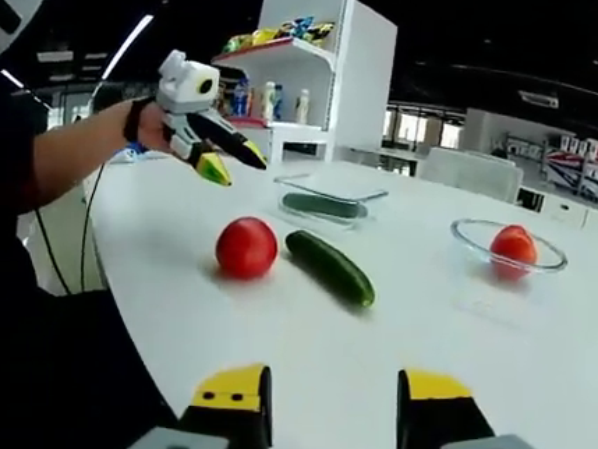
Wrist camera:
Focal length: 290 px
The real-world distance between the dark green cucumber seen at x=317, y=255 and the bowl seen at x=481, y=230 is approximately 0.259 m.
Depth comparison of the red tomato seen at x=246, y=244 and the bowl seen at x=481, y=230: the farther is the bowl.
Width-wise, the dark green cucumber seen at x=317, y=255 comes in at 0.041 m.
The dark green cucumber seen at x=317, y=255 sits 0.340 m from the camera.
